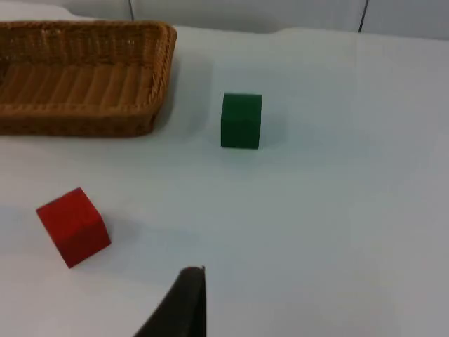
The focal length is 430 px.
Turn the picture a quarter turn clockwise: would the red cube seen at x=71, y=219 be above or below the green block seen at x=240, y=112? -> above
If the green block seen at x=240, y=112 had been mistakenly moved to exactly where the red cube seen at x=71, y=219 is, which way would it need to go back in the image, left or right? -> right
